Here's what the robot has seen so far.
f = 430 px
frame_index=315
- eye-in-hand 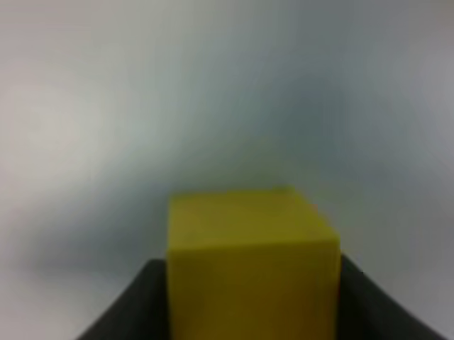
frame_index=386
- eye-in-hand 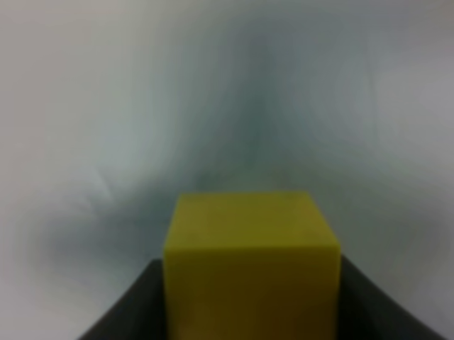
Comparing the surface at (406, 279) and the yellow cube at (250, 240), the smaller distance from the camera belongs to the yellow cube at (250, 240).
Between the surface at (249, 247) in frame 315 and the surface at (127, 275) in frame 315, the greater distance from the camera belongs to the surface at (127, 275) in frame 315.
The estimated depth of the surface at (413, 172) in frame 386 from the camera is 16.5cm.
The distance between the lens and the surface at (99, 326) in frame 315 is 8.4cm.
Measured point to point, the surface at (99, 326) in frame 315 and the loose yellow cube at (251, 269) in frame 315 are 3.4cm apart.
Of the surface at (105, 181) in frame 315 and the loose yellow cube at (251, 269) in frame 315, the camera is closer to the loose yellow cube at (251, 269) in frame 315.
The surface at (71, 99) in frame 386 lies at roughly 15.8cm from the camera.
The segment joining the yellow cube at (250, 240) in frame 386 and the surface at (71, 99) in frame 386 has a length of 9.6cm.
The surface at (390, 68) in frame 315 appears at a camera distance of 12.2cm.
